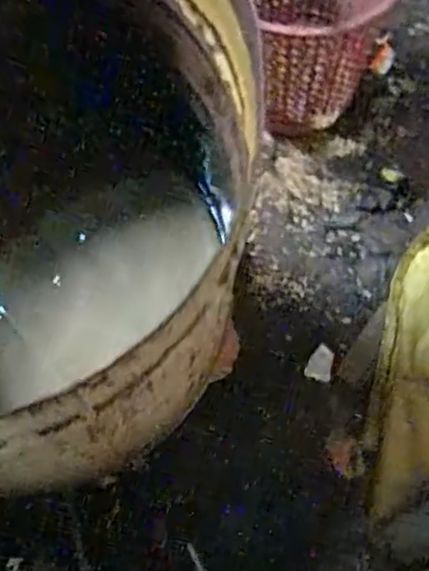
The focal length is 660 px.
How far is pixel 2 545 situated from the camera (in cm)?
98.9

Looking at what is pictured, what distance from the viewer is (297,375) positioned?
1.12 metres

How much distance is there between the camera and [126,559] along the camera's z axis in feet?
3.28

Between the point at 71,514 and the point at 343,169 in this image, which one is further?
the point at 343,169

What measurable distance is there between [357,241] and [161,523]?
598 mm

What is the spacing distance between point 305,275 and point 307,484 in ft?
1.19

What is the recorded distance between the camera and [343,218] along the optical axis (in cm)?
121.8

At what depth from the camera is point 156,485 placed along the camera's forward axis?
1073mm

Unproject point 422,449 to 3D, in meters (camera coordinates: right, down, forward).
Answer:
(0.334, 0.264, 1.022)

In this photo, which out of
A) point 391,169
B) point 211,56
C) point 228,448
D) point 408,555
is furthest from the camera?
point 391,169

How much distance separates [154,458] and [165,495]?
2.65 inches

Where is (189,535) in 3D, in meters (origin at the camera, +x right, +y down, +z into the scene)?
(-0.042, 0.414, 1.031)

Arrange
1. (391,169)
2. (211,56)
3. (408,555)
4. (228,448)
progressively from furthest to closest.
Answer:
(391,169)
(228,448)
(408,555)
(211,56)

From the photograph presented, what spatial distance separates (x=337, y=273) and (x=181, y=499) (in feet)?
1.56

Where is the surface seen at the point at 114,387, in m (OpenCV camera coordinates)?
(-0.081, 0.083, 0.525)

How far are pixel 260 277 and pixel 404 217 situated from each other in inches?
11.13

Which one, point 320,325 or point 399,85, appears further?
point 399,85

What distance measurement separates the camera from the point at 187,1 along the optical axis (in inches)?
28.93

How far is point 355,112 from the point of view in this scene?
4.327 ft

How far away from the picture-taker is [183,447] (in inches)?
43.40

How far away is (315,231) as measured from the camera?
121.1 cm

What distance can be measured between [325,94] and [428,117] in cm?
25.3

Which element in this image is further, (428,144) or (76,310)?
(428,144)
